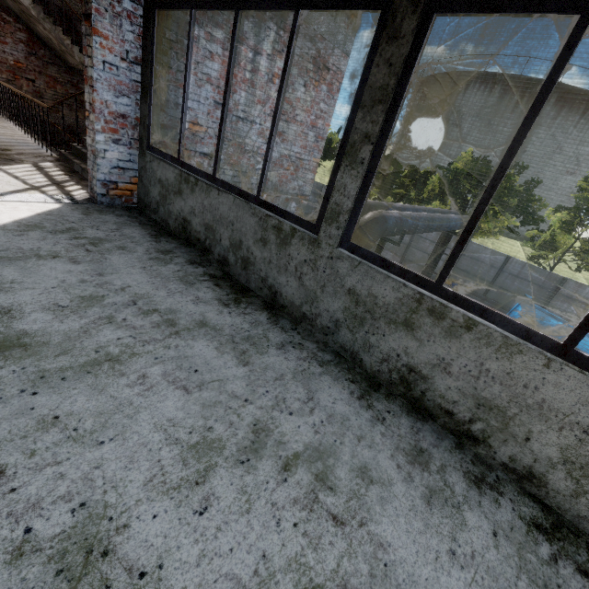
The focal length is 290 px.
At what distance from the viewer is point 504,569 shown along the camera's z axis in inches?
53.7

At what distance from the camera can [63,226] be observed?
10.4 feet

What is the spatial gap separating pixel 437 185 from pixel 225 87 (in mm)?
23317

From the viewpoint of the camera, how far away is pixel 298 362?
2258mm

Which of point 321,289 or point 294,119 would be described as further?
point 294,119

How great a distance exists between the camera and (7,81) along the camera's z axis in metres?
9.56

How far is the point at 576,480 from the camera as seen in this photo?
5.36 ft

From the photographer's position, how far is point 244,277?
3.12 m

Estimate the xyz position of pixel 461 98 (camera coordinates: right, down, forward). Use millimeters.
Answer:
(39136, -46036, 69000)

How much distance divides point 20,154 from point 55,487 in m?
6.26

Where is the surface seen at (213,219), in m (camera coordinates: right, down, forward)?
(-0.89, -0.83, 3.26)

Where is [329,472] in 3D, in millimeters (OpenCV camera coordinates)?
(186, 934, 1545)

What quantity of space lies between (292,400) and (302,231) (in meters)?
1.37

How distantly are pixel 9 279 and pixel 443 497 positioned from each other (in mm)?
3216

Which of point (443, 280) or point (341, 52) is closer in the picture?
point (443, 280)

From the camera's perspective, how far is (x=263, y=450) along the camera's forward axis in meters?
1.55

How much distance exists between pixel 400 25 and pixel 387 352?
82.8 inches

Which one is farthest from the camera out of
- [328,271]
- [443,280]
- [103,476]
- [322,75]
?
[322,75]

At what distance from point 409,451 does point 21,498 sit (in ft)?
6.16

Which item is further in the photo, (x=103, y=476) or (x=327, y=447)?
(x=327, y=447)

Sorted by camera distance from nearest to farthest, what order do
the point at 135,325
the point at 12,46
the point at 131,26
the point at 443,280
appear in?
the point at 443,280, the point at 135,325, the point at 131,26, the point at 12,46

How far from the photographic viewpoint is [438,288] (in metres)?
1.93

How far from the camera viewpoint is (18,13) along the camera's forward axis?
344 inches
